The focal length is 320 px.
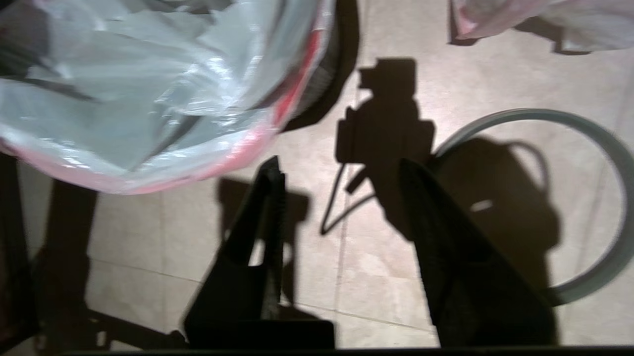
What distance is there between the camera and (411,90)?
409 millimetres

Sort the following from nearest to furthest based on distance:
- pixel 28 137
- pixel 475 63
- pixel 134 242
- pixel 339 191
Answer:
pixel 28 137 < pixel 475 63 < pixel 339 191 < pixel 134 242

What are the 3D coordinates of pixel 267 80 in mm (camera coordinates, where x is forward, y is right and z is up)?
(180, -28, 54)

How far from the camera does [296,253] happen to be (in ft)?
1.609

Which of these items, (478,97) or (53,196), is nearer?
(478,97)

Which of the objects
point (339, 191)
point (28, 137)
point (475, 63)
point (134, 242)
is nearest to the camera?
point (28, 137)

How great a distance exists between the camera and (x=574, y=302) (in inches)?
16.00

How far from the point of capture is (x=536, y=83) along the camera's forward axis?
37.6cm

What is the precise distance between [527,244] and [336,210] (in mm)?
254

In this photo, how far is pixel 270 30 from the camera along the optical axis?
0.548ft

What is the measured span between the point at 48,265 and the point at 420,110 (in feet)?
2.410

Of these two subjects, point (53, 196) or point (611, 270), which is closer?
point (611, 270)

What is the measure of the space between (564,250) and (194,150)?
45.1cm

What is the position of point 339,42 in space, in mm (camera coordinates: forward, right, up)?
(407, 27, 172)

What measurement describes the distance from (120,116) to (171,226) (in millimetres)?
364

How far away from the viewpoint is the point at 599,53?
0.357m

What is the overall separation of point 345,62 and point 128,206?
43.6 cm

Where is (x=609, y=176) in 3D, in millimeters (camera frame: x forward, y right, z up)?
(375, 346, 1)

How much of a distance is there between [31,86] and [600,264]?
593mm

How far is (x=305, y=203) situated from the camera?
0.472 m

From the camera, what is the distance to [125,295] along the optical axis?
1.918ft

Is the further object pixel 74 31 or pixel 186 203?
pixel 186 203

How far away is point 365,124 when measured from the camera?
431mm
